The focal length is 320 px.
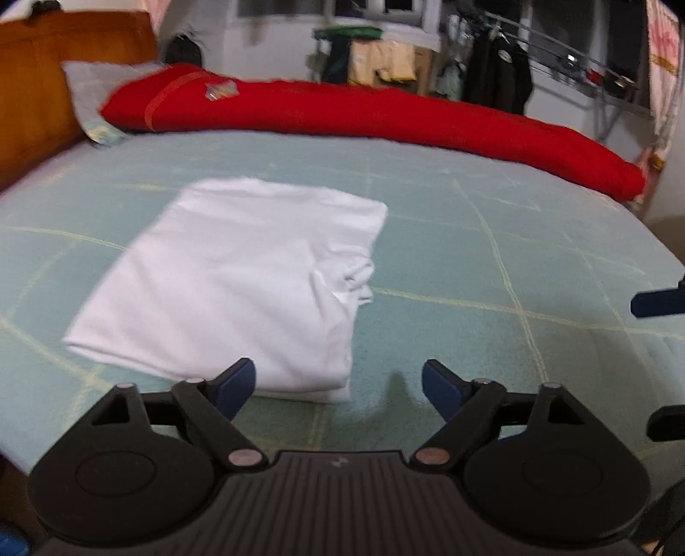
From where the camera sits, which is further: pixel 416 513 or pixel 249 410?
pixel 249 410

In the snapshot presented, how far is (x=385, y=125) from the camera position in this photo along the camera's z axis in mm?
673

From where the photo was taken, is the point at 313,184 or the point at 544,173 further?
the point at 544,173

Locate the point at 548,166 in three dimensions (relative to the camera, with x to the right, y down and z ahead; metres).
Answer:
(0.593, -0.347, 0.710)

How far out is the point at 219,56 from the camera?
1.758m

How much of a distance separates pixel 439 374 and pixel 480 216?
341mm

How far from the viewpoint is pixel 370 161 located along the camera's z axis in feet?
1.752

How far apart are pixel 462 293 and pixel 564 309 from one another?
0.385ft

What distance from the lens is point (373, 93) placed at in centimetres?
75.7

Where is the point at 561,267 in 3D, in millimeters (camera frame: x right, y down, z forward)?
(268, -25, 316)

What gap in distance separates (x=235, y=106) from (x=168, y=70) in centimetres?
47.3

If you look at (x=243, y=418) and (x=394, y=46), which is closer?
(x=243, y=418)

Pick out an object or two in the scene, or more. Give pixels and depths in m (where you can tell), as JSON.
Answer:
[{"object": "folded white garment", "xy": [240, 278]}, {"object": "light green bed sheet", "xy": [471, 240], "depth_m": 0.336}]

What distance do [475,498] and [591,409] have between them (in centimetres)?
20.6

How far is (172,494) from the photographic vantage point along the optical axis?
47 millimetres

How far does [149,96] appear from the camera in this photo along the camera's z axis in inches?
26.82

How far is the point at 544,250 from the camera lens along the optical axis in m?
0.345

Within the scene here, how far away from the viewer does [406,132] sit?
679 millimetres
